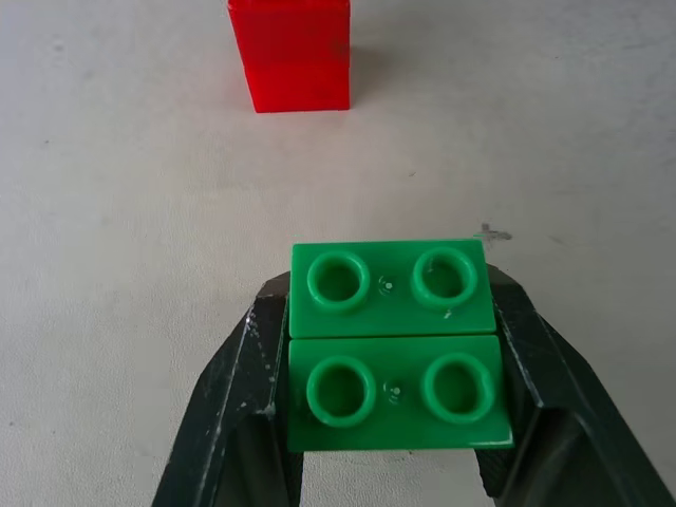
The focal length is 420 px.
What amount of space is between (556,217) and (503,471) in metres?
0.076

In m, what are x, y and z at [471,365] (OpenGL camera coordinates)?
(0.021, -0.017, -0.065)

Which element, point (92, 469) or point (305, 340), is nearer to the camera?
point (305, 340)

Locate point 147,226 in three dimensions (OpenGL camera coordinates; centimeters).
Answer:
(-5.5, 0.8, -11.8)

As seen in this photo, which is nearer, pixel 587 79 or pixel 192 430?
pixel 192 430

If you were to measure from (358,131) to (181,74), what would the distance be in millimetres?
65

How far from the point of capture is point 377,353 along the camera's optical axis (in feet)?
0.222

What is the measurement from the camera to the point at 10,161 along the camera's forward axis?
0.128 m

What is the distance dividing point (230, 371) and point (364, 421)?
0.022 meters

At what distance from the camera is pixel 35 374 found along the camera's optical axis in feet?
0.339

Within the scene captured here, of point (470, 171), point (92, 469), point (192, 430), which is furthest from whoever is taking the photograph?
point (470, 171)

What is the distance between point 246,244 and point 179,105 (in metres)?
0.056

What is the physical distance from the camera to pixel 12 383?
0.103 m

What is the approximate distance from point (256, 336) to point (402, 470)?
38mm

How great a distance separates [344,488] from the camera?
3.03 inches

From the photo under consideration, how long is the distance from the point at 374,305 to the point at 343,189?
0.058m

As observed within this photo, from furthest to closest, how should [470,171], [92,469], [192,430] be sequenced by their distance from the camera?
[470,171], [92,469], [192,430]

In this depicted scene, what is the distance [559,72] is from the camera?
0.450ft

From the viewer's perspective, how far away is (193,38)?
0.480ft

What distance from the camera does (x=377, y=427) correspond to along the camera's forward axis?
6.4 cm

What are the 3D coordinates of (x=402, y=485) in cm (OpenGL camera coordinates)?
(1.2, -4.3, -7.7)

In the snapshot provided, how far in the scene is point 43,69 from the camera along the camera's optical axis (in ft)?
0.467
